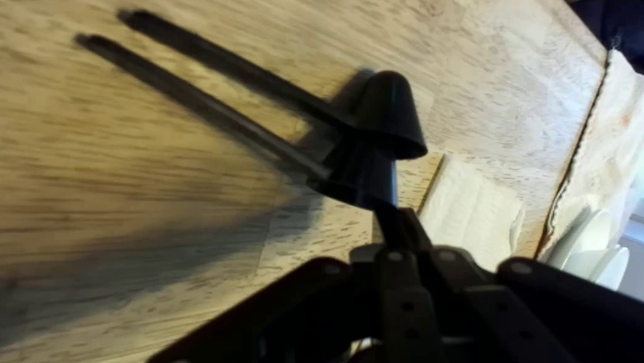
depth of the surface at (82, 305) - 12.4 cm.
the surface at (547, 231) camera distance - 40.7 cm.
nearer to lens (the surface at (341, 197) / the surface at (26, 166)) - The surface at (26, 166).
